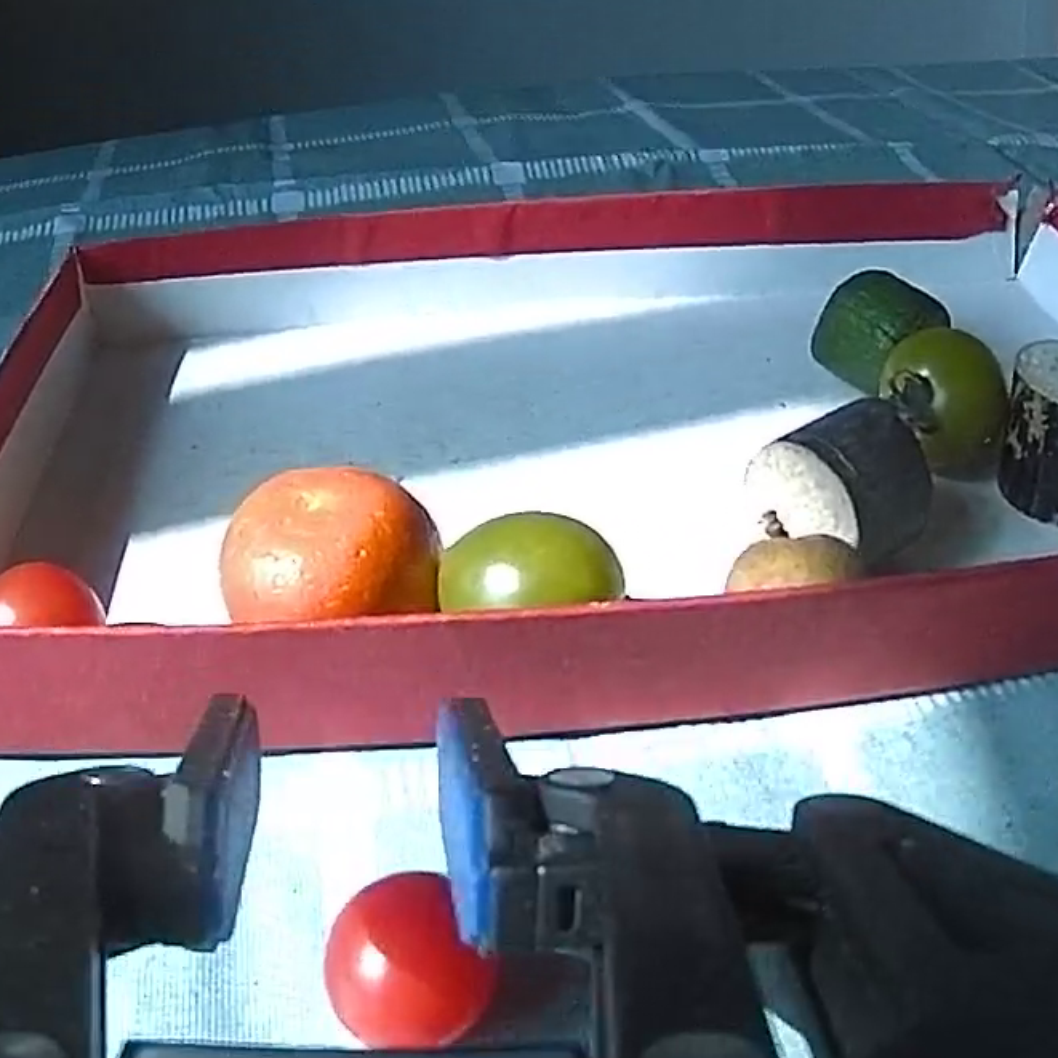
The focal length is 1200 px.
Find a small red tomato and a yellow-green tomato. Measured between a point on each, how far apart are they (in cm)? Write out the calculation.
Small red tomato: at (400, 973), depth ≈ 15.1 cm
Yellow-green tomato: at (516, 562), depth ≈ 21.1 cm
Offset across the image ≈ 5.6 cm
Depth offset = 21.1 - 15.1 = 6.0 cm
Straight-line distance = sqrt(offset across the image^2 + depth offset^2) = sqrt(5.6^2 + 6.0^2) = 8.2 cm
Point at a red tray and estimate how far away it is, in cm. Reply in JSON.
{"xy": [596, 360], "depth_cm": 33.5}
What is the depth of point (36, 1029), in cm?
6.4
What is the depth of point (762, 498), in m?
0.23
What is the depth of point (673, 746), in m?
0.21
